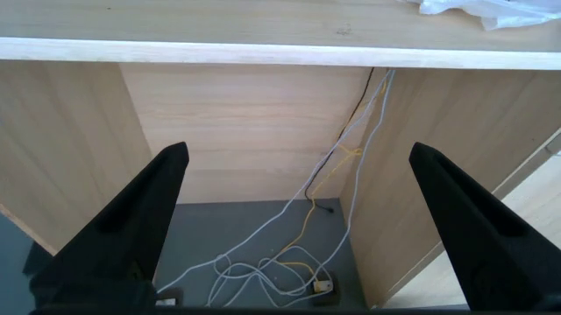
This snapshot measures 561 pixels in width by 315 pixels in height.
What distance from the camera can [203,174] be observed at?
115.2 centimetres

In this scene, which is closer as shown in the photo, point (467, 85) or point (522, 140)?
point (522, 140)

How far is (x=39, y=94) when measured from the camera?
48.4 cm

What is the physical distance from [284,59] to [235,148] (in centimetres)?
84.5

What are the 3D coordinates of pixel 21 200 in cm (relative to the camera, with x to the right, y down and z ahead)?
(-38.9, 5.3, 44.2)

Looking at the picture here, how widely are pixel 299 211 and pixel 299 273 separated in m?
0.266

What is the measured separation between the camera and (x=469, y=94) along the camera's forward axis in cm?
57.6

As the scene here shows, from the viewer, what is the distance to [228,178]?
3.862 ft

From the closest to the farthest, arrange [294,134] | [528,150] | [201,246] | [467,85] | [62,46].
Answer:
1. [62,46]
2. [528,150]
3. [467,85]
4. [294,134]
5. [201,246]

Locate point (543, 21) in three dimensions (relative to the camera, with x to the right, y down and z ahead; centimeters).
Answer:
(23.0, -12.6, 25.4)

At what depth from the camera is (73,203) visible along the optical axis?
1.889 feet

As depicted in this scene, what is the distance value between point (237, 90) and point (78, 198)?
1.622ft

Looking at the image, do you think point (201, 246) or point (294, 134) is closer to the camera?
point (294, 134)

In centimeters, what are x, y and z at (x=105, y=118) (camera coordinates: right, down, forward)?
(-42.2, -11.4, 70.9)

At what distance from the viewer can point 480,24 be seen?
0.284 m

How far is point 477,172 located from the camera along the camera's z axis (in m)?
0.554

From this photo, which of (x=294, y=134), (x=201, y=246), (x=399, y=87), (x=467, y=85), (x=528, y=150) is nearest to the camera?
(x=528, y=150)

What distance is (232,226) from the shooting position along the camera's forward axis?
1.228 meters

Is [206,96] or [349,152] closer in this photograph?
[206,96]

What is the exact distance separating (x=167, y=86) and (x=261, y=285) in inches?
30.21

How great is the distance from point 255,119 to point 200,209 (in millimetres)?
530

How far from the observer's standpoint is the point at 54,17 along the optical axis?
9.52 inches

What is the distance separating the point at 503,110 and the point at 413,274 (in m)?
0.472
